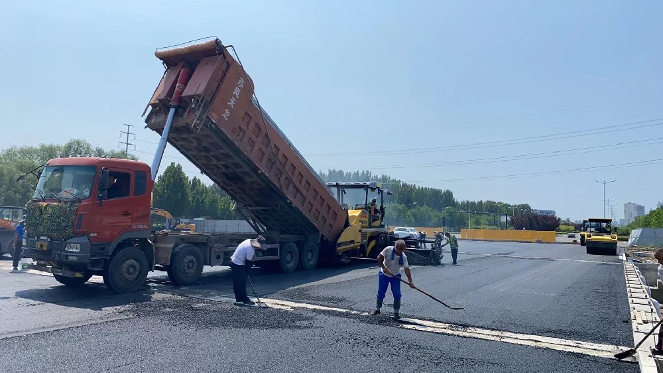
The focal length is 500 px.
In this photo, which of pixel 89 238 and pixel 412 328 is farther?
pixel 89 238

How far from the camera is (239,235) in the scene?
42.4 ft

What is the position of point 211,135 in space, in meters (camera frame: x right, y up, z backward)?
(-2.59, 1.10, -10.77)

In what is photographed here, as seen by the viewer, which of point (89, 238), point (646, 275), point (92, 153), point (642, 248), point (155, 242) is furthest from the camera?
point (92, 153)

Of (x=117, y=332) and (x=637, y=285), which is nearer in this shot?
(x=117, y=332)

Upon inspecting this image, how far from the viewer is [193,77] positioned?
34.6 ft

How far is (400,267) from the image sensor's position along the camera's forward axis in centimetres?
841

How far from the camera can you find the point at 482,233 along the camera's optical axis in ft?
160

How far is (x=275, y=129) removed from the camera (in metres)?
12.4

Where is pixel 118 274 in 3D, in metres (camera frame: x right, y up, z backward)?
(-4.10, -1.69, -9.56)

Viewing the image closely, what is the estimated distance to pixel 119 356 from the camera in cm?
551

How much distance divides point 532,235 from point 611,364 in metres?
44.3

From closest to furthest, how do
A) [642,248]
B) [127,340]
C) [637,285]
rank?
[127,340]
[637,285]
[642,248]

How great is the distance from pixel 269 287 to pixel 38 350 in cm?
602

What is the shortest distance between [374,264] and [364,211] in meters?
2.03

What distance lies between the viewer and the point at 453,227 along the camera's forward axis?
78.1m

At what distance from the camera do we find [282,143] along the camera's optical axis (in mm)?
12625

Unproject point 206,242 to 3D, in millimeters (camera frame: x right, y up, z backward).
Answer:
(-2968, -1330, -11805)

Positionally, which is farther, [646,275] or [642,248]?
[642,248]

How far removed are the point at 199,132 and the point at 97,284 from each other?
409 centimetres

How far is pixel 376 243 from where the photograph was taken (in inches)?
703

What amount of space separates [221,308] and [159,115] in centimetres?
476

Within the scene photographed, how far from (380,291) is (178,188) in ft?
133
